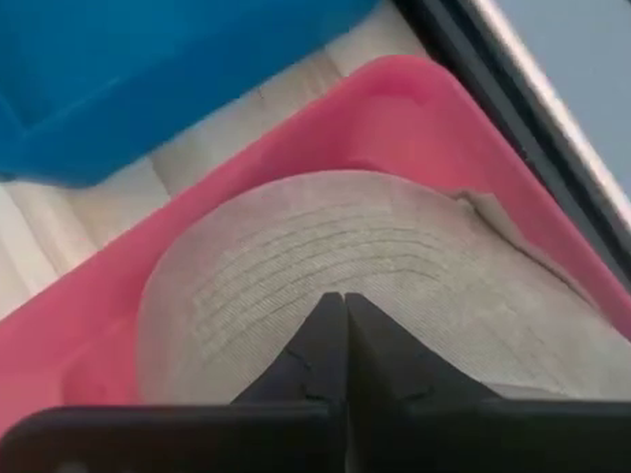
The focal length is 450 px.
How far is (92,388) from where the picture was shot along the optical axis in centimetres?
17.4

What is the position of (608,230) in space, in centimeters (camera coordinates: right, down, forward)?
(11.6, -0.2, 17.9)

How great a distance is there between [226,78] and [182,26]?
0.052m

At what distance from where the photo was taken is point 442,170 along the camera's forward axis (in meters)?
0.180

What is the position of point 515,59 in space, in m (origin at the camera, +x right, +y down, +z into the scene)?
(0.081, -0.072, 0.183)

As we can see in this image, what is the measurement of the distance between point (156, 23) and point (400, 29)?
0.110 meters

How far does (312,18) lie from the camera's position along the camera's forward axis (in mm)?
163

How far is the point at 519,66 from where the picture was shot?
18.2 centimetres

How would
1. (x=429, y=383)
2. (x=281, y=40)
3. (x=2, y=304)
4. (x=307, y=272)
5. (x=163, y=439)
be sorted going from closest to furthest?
(x=163, y=439)
(x=429, y=383)
(x=307, y=272)
(x=281, y=40)
(x=2, y=304)

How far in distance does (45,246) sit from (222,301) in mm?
114

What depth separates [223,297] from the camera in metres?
0.126

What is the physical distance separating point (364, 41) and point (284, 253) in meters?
0.124

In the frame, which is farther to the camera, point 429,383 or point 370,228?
point 370,228

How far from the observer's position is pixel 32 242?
190 mm

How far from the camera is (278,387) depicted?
2.43 inches

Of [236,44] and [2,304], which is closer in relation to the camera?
[236,44]

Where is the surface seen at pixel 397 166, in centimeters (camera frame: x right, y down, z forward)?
(3.3, -2.9, 18.3)

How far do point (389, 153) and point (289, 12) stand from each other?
0.221 ft

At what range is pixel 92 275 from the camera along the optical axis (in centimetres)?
16.0

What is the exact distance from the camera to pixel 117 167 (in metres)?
0.183

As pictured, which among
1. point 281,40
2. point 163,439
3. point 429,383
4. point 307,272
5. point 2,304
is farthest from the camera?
point 2,304

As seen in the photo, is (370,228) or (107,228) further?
(107,228)

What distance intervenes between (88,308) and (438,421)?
0.506 ft
